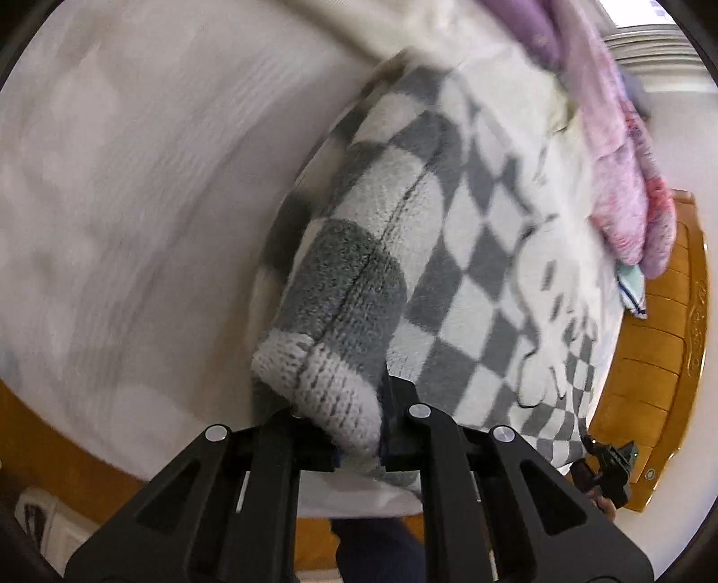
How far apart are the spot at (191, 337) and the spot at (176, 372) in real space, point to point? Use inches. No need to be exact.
1 inch
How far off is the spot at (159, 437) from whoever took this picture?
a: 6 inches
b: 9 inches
a: 6 inches
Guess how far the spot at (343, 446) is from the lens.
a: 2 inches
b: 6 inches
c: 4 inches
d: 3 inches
d: 3 inches
